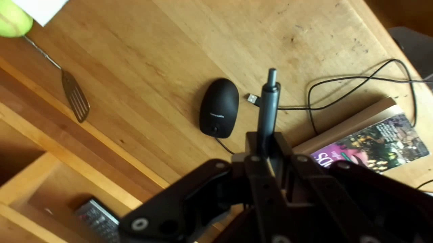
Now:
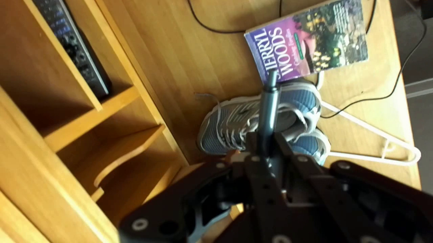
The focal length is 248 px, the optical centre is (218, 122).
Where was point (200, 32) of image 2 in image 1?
hidden
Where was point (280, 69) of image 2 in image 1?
hidden
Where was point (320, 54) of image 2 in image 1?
[374, 161]
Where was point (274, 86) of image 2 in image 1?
moved
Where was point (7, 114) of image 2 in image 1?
out of view
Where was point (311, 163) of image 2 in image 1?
on the gripper
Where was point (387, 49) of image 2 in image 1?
out of view
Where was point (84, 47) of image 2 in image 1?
out of view
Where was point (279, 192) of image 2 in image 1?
on the gripper
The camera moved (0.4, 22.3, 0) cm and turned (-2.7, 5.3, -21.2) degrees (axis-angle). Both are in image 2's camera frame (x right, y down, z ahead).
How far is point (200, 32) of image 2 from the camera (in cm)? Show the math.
Same point in image 1: hidden, so can't triangulate
Depth by eye ≈ 47.1 cm
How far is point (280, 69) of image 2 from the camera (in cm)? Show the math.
Same point in image 1: hidden, so can't triangulate
Depth by eye ≈ 42.7 cm
